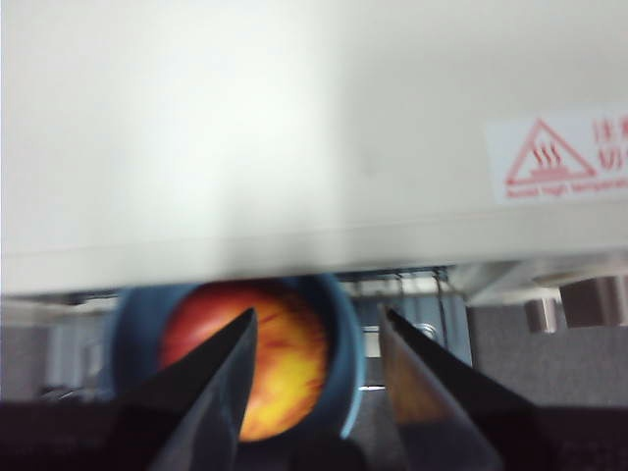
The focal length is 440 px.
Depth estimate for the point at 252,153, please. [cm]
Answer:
Approximately 12.8 cm.
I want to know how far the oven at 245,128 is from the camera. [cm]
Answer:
Approximately 13.0 cm.
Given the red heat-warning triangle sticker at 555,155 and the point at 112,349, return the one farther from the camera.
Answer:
The point at 112,349.
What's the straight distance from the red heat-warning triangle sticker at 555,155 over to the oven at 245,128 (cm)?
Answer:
Approximately 8.4 cm.
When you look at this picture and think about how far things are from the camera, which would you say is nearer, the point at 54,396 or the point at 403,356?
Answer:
The point at 403,356.
